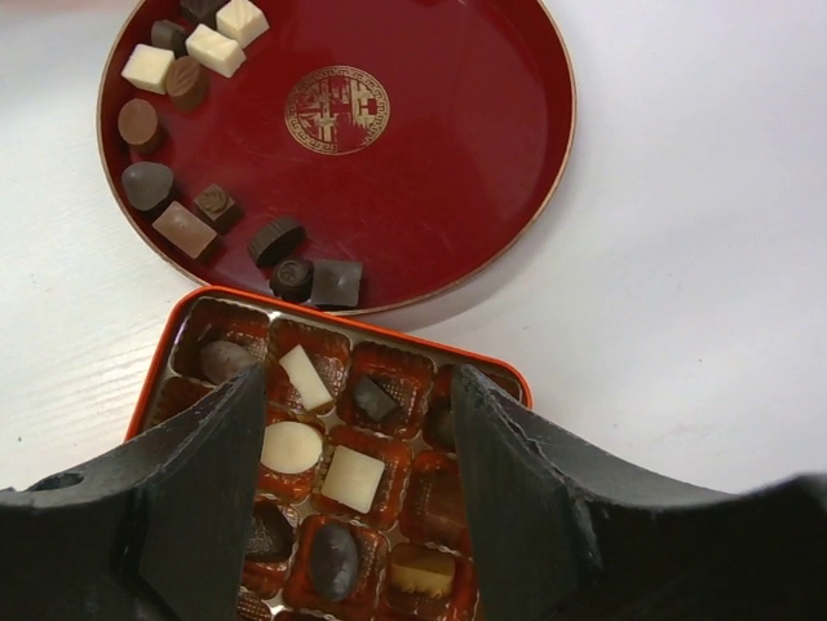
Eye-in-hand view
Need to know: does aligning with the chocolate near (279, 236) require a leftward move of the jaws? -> yes
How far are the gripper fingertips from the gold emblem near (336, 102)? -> approx. 10.8 in
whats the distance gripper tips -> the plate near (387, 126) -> approx. 10.3 in
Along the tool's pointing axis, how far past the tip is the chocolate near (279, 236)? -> approx. 6.1 in
